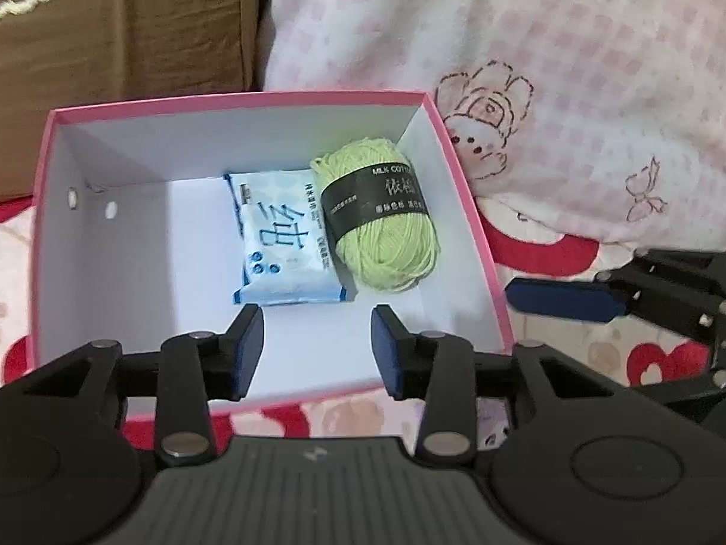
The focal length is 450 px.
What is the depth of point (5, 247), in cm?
31.9
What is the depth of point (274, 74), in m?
0.359
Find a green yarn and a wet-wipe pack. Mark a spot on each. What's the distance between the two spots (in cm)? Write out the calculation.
Green yarn: at (383, 225), depth ~ 31.6 cm
Wet-wipe pack: at (287, 249), depth ~ 34.1 cm
Gap across the image ~ 7.2 cm
Depth gap = 34.1 - 31.6 = 2.5 cm
Straight-line distance = sqrt(gap across the image**2 + depth gap**2) = sqrt(7.2**2 + 2.5**2) = 7.6 cm
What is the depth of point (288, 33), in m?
0.341
